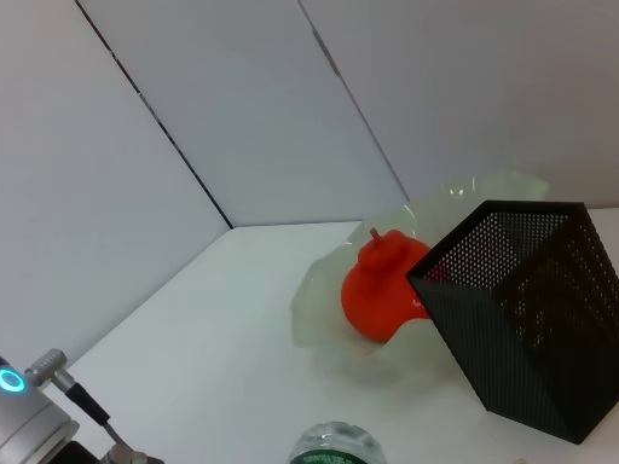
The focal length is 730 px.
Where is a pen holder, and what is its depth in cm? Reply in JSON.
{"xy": [521, 293], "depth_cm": 36.4}
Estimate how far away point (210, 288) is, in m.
0.923
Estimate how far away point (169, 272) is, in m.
1.052
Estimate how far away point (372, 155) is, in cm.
73.3
